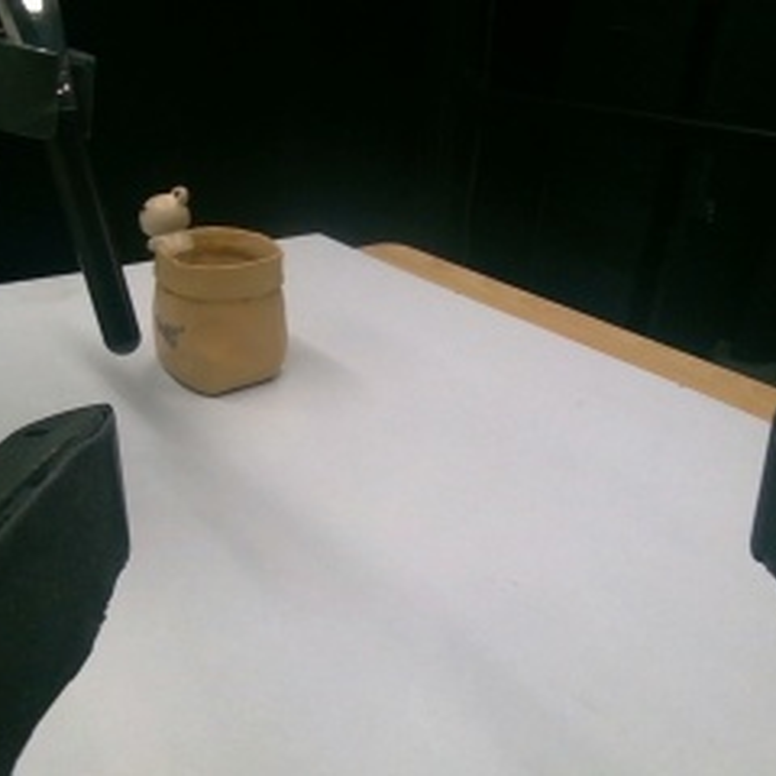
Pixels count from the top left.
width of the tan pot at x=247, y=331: 74 millimetres.
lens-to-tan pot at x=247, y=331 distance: 391 millimetres.
